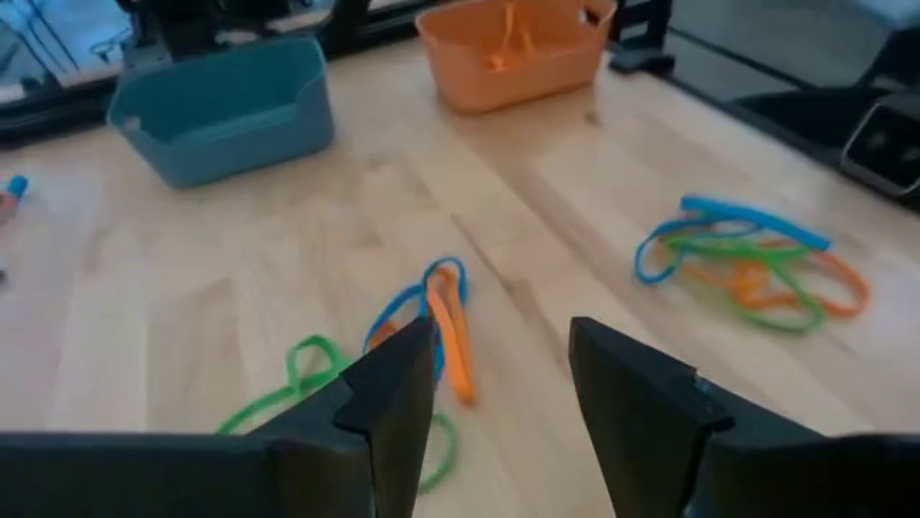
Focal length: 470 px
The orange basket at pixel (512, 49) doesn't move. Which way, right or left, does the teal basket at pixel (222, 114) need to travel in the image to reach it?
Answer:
Right.
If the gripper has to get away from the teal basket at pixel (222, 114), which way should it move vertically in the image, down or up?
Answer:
Down.
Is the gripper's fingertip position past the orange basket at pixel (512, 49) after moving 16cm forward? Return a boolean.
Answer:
False
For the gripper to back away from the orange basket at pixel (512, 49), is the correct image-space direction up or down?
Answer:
Down.
